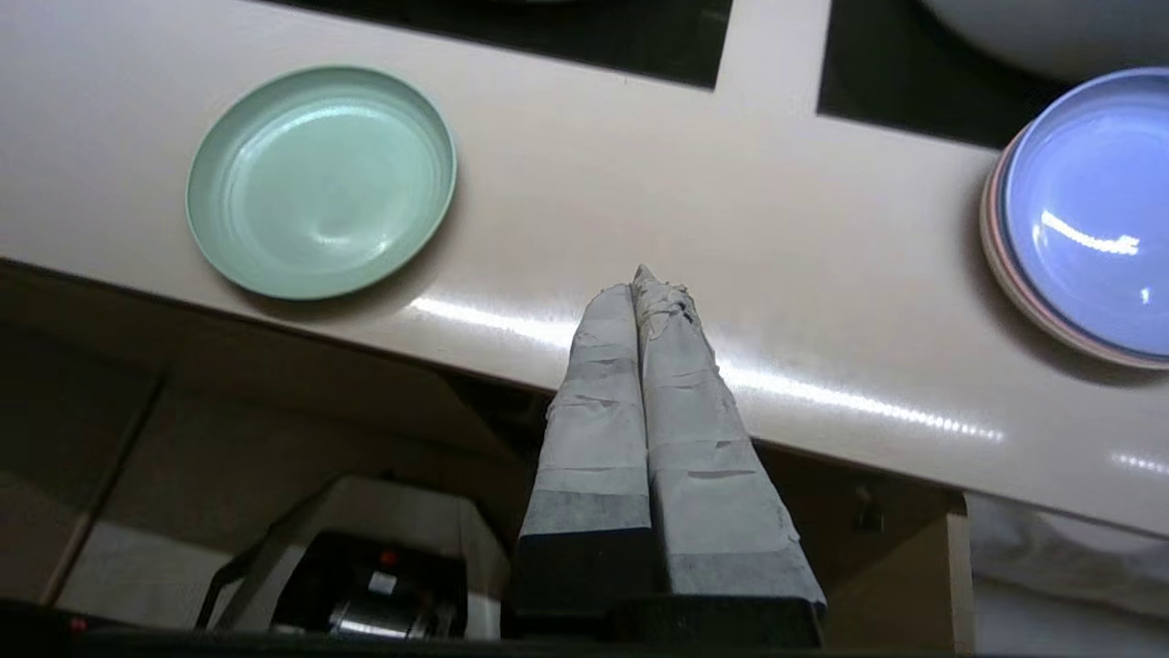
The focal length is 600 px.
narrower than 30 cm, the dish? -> Yes.
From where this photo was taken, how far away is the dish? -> 43.8 cm.
